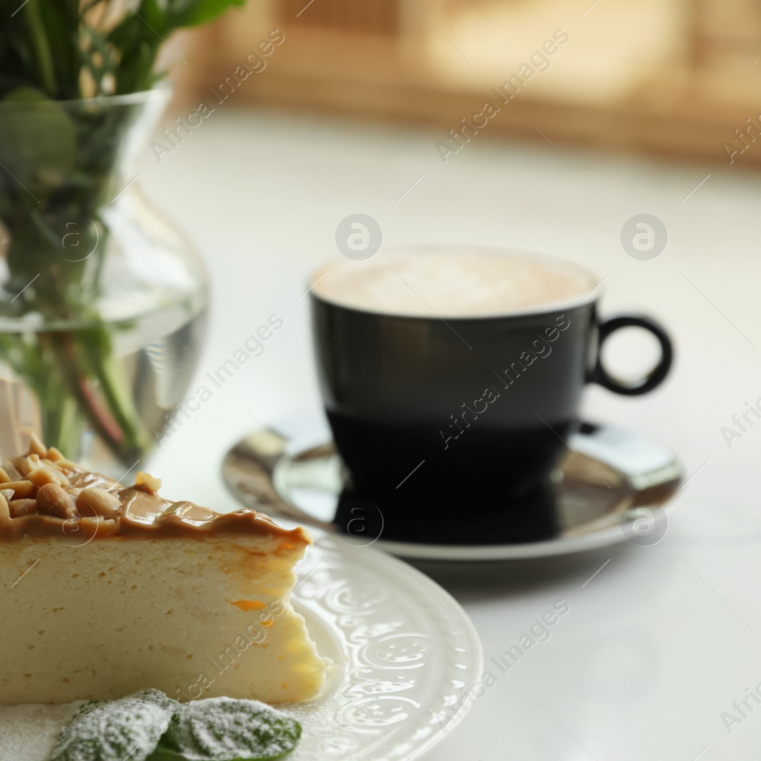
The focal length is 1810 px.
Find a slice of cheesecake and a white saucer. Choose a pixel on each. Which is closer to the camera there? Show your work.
Slice of cheesecake: at (96, 593), depth ~ 47.3 cm
White saucer: at (585, 503), depth ~ 55.4 cm
Comparison: 47.3 < 55.4
Closer: slice of cheesecake
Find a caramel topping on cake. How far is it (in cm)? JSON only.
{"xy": [68, 509], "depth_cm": 47.1}
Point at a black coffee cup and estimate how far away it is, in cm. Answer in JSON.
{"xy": [459, 387], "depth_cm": 53.8}
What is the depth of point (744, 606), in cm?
51.4
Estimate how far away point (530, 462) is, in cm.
55.0
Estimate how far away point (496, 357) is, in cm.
53.5
